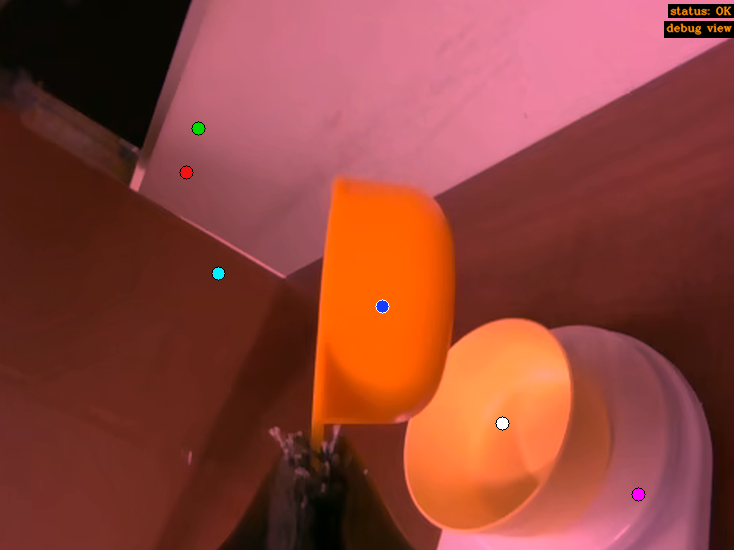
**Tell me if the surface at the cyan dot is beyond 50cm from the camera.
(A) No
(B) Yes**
(B) Yes

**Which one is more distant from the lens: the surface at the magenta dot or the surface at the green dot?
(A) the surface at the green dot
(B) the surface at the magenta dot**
(A) the surface at the green dot

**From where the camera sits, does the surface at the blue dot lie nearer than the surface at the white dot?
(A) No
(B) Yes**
(B) Yes

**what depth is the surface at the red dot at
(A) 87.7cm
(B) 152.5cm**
(A) 87.7cm

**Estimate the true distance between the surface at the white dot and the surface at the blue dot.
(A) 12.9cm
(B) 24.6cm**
(B) 24.6cm

